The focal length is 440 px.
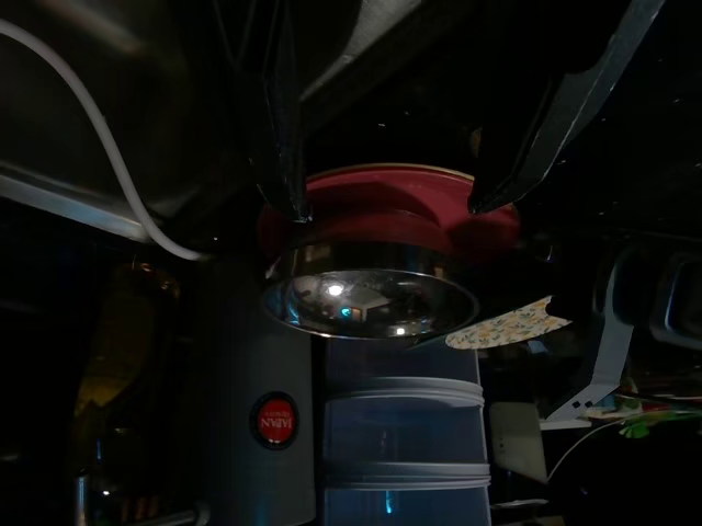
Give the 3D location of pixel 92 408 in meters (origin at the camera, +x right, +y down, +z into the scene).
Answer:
(-0.248, 0.131, 0.416)

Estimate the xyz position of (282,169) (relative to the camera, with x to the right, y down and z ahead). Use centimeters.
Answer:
(-1.4, -2.1, 8.9)

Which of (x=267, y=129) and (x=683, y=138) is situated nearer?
(x=267, y=129)

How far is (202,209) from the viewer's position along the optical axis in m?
0.43

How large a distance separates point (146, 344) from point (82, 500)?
0.810 feet

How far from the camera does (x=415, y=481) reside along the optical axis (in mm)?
462

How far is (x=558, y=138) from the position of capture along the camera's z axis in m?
0.08

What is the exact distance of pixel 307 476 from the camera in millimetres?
376

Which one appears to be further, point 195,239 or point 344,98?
point 195,239

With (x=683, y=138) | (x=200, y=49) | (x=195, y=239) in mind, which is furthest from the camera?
(x=195, y=239)

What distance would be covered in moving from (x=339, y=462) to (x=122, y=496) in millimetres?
209

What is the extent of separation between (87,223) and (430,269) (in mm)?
373

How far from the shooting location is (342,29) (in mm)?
296

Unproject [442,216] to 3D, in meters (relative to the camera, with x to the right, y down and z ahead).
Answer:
(0.075, -0.045, 0.355)

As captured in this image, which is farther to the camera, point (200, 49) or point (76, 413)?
point (76, 413)

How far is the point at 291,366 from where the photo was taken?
0.40 meters

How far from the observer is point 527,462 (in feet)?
2.35

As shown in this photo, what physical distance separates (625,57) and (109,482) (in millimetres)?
470

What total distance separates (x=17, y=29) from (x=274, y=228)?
0.822ft

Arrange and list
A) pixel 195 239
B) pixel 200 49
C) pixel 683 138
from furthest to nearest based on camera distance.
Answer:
pixel 195 239, pixel 683 138, pixel 200 49

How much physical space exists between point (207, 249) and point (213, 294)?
0.06 metres

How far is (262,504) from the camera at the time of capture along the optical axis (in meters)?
0.34

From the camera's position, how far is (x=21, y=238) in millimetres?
463
